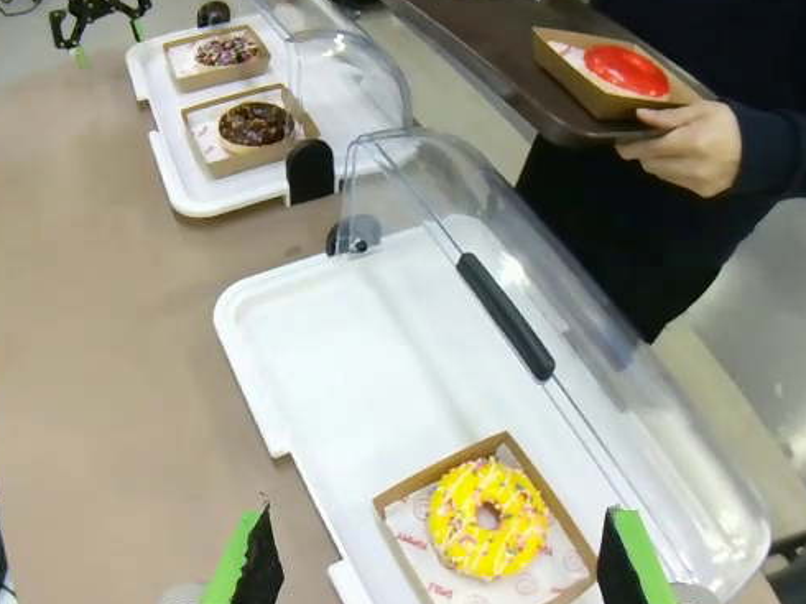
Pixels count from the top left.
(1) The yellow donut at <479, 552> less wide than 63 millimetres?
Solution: No
